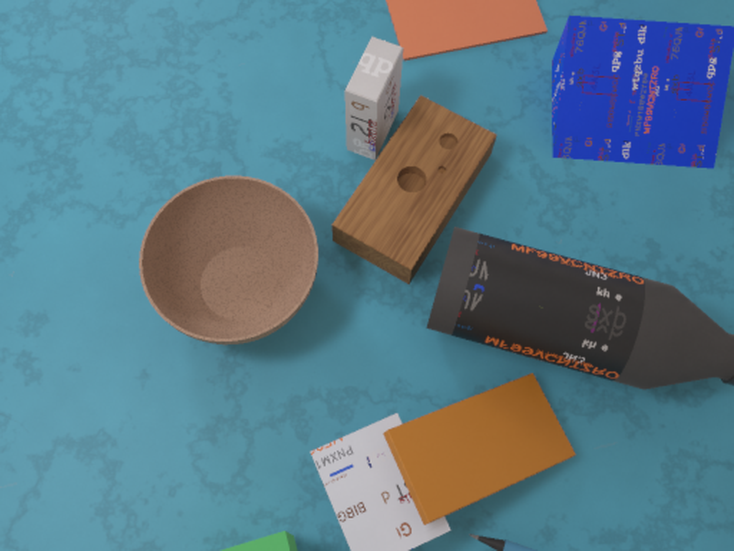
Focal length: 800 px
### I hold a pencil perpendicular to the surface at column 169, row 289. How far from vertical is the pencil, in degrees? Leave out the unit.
58

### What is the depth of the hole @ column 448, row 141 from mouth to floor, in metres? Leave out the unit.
0.005

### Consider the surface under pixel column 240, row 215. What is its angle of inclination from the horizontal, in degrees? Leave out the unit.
54

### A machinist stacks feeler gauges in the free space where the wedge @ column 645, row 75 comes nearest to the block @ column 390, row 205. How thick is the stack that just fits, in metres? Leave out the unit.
0.041

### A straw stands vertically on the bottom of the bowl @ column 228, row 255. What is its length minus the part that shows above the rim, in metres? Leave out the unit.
0.045

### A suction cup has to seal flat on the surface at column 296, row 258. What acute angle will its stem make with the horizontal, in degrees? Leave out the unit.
37

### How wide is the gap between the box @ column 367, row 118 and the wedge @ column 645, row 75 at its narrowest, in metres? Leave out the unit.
0.104

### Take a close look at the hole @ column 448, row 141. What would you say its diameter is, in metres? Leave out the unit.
0.012

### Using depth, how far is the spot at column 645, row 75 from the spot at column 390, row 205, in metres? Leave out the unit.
0.190

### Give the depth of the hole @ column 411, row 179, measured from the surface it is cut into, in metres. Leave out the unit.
0.009

